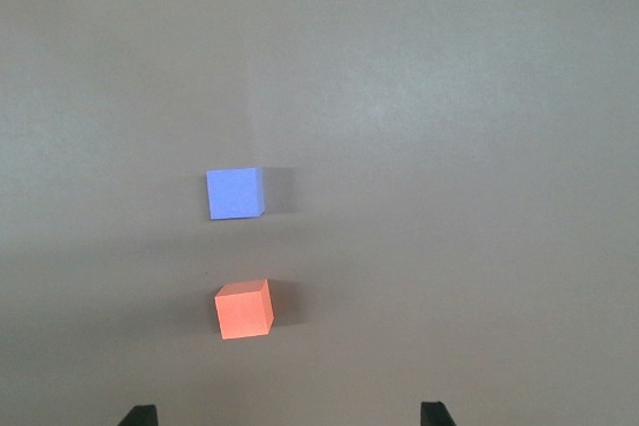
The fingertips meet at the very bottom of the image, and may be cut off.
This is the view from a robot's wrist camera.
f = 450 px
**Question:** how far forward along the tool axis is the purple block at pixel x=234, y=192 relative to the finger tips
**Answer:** 39.9 centimetres.

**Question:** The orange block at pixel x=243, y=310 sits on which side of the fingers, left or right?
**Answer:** Left.

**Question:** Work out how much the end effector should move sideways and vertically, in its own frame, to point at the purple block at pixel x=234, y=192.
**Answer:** 9.1 centimetres to the left / 8.3 centimetres up.

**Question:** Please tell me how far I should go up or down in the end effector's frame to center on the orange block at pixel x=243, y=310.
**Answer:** 6.9 centimetres down.

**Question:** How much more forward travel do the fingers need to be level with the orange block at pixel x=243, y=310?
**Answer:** 41.1 centimetres.

